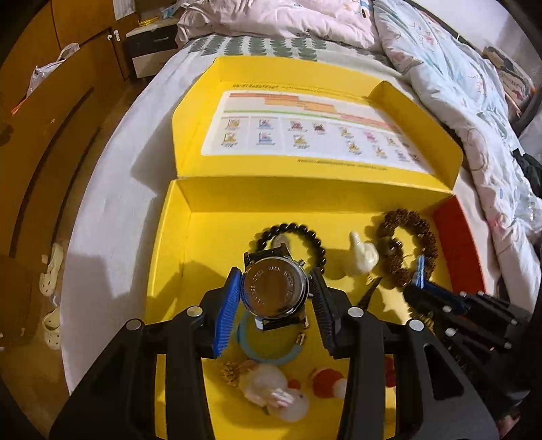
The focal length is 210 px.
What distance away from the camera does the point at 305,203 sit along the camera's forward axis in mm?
208

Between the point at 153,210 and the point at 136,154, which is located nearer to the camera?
the point at 153,210

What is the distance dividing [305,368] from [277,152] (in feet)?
0.65

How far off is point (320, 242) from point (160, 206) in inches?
6.60

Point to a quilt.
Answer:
(474, 102)

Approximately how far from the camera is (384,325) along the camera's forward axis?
70 millimetres

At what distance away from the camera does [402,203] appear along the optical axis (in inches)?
8.27

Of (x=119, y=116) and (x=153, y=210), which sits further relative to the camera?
(x=119, y=116)

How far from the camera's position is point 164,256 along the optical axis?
0.479 feet

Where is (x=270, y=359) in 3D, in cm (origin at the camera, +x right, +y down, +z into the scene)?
(-0.1, 11.4, 14.4)

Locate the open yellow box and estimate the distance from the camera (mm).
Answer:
(176, 244), 172 mm

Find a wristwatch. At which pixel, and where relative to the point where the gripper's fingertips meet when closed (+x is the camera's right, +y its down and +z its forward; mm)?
[273, 291], offset (1, 3, -23)

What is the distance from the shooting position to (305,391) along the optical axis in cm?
13.4

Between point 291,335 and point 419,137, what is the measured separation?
321mm

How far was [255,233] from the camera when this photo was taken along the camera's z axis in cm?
20.6

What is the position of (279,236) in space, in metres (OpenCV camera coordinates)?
(0.007, 0.015, 0.202)

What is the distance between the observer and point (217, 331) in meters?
0.07

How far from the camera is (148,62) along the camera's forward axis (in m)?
0.85

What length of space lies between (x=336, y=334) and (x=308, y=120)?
23.8 cm

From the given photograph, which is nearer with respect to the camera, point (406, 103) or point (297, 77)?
point (406, 103)
